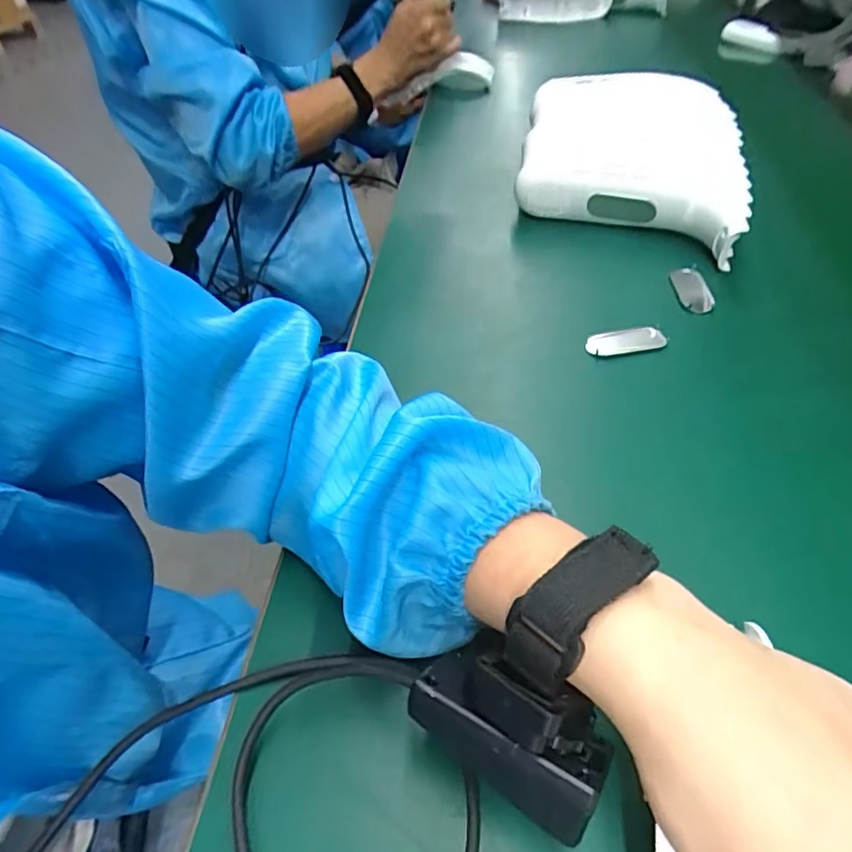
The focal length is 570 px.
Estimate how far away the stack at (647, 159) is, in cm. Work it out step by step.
Opposite edges: (514, 182), (750, 182)
Physical size ≈ 23.6 cm
Size in pixels = 750 - 514 = 236 px
Distance from the camera = focal length · physical size / size in pixels = 570 · 23.6 / 236 = 57.0 cm
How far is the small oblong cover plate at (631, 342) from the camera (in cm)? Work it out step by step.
Opposite edges: (585, 348), (665, 336)
Physical size ≈ 5.9 cm
Size in pixels = √((665 - 585)² + (348 - 336)²) = 81 px
Distance from the camera = focal length · physical size / size in pixels = 570 · 5.9 / 81 = 41.5 cm
